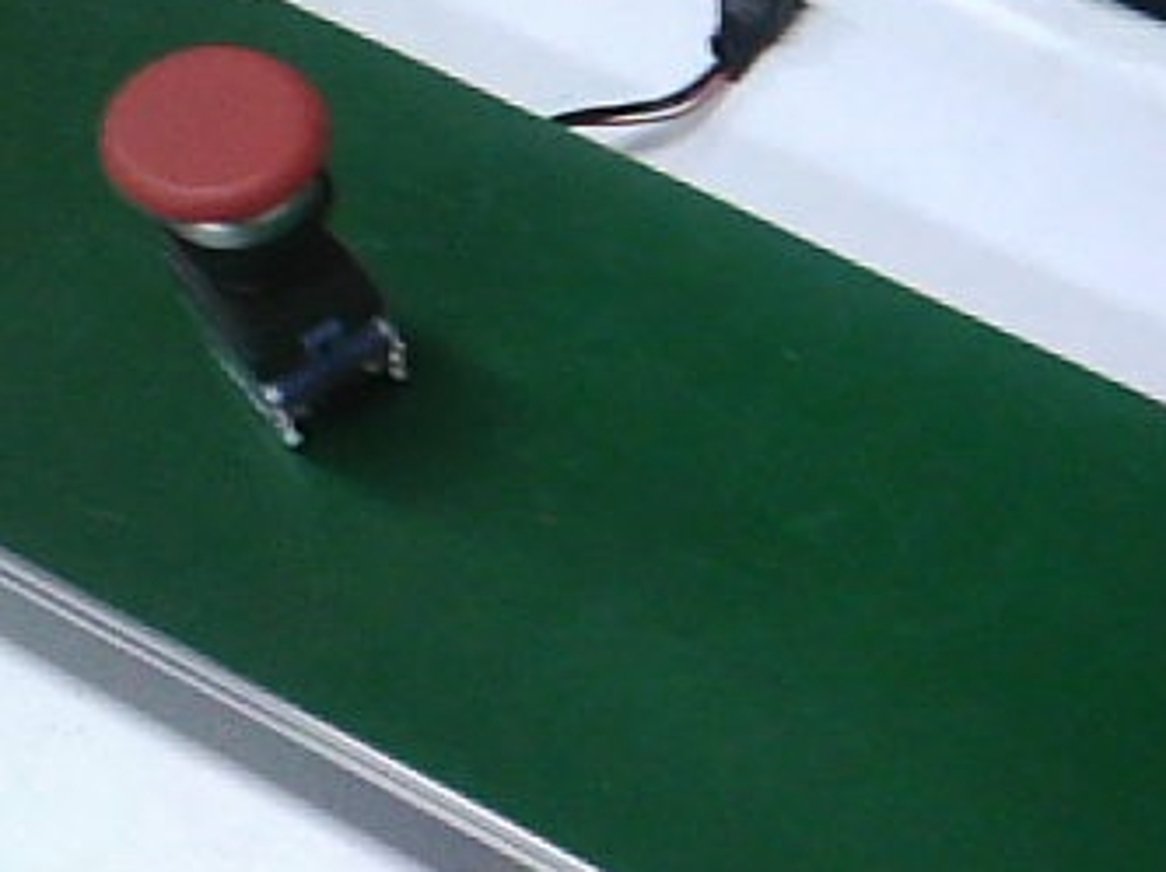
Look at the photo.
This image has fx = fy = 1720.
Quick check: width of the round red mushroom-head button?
Somewhere near 3.8 centimeters.
